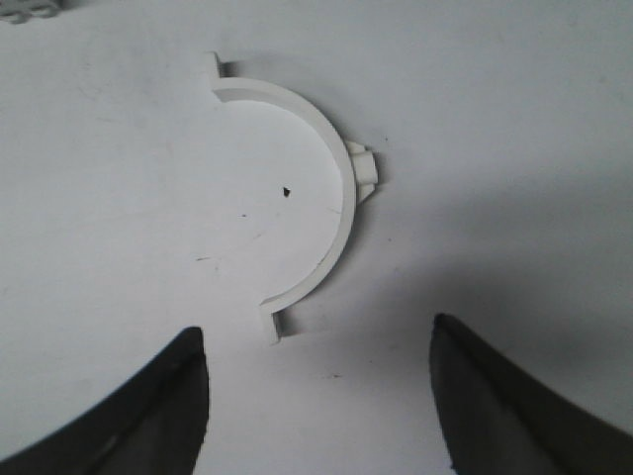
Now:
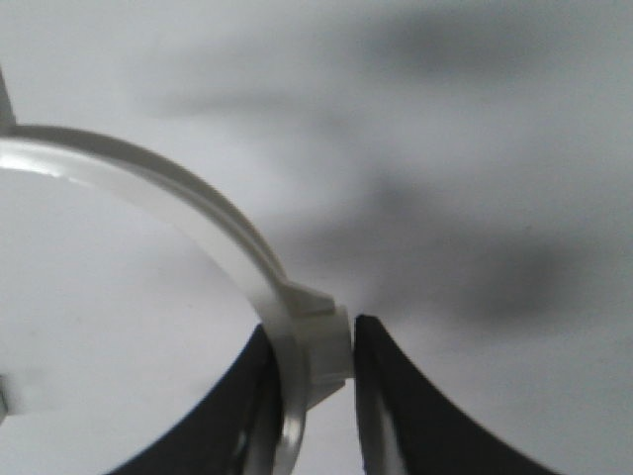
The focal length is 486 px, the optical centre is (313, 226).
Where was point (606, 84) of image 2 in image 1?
[48, 194]
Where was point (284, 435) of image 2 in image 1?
on the gripper
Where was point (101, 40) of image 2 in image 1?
out of view
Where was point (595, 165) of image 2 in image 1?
[47, 248]
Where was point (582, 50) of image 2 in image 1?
[31, 173]
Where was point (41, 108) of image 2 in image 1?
out of view
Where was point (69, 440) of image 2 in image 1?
out of view
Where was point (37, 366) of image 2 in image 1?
out of view
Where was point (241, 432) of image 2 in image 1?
on the gripper
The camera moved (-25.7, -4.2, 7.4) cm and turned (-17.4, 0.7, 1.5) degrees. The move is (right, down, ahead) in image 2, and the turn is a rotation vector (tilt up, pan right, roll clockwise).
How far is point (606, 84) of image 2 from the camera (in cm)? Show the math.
In image 1: (48, 194)
Lens distortion: small
Corrected for the turn = (48, 194) rotated by (17.4, -0.7, -1.5) degrees = (19, 45)
Disparity in x = 19 - 606 = -587 px
Pixels from centre = 19 - 313 = -294 px
Depth = (focal length * move right - pixels from centre * move ahead) / disparity = (486 * (-25.7) - (-294) * 7.4) / (-587) = (-12490.2 - (-2175.6)) / (-587) = -10314.6 / (-587) = 17.6 cm
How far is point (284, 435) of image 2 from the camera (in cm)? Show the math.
In image 1: it moves with the camera, so can't triangulate
Estimated depth ≈ 6.9 cm
